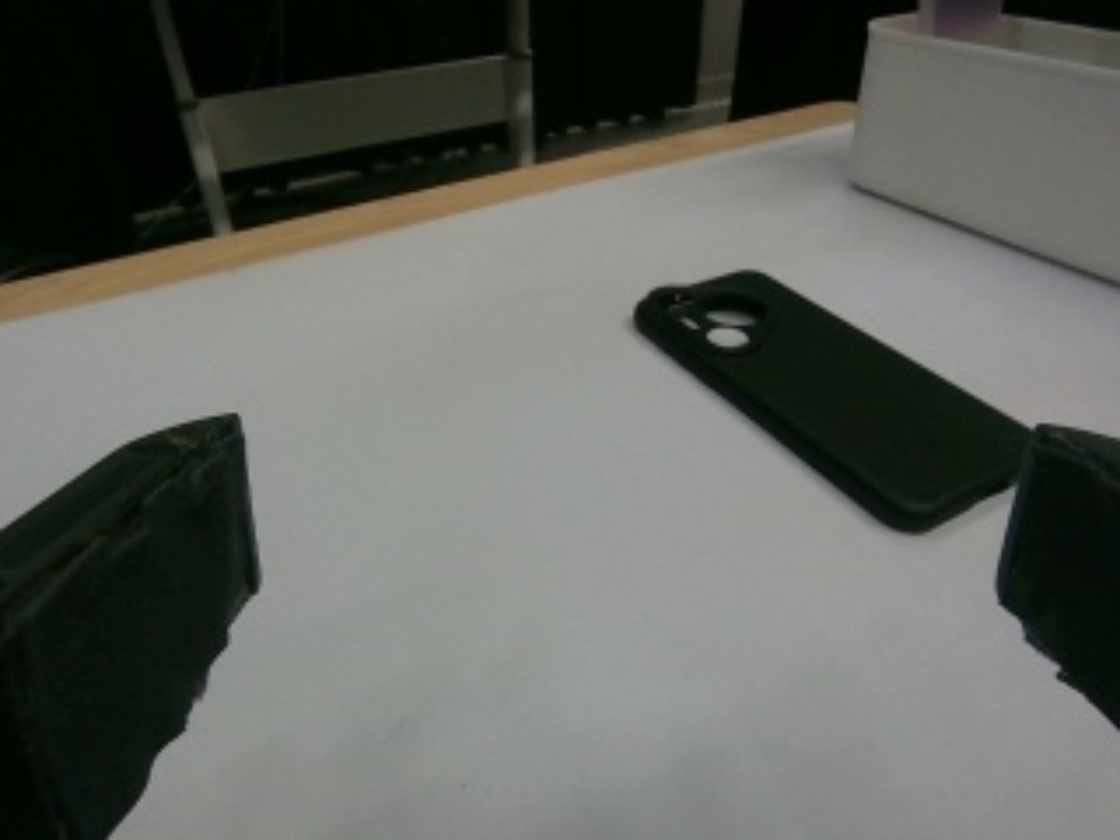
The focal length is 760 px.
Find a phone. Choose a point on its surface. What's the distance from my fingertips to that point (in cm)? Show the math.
Where the fingertips would meet: pixel (620, 471), depth ≈ 11.4 cm
Phone: pixel (831, 397), depth ≈ 29.0 cm
Forward = object depth - fingertip depth = 29.0 - 11.4 = 17.6 cm
Right of the fingertips ≈ 9.5 cm
Down from the fingertips ≈ -1.7 cm
Straight-line distance = sqrt(forward^2 + right^2 + down^2) = sqrt(17.6^2 + 9.5^2 + (-1.7)^2) = 20.1 cm
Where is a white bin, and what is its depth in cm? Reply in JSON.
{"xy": [1076, 159], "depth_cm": 37.1}
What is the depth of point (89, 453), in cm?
27.7
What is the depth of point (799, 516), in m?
0.253
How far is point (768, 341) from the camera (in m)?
0.321
